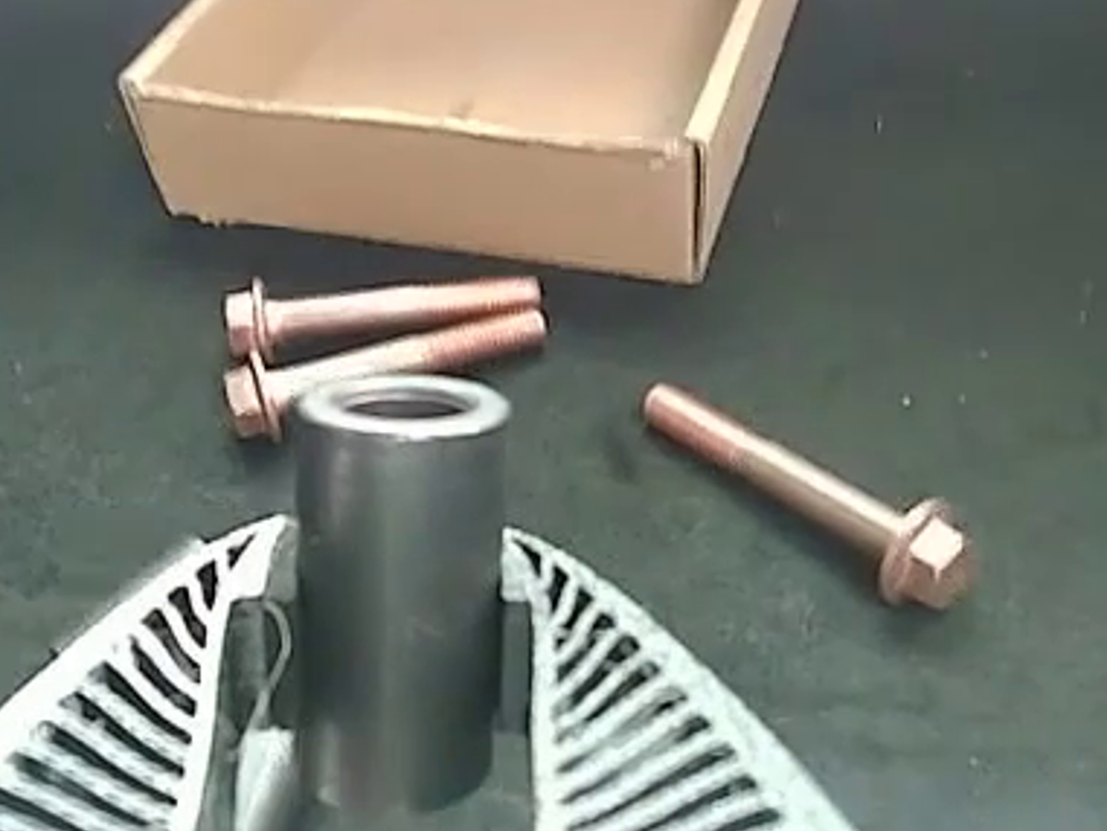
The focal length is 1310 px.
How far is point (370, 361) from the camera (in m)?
0.296
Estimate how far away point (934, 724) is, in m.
0.226
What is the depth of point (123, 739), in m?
0.101
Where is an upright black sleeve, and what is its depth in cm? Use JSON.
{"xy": [399, 588], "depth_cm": 11.9}
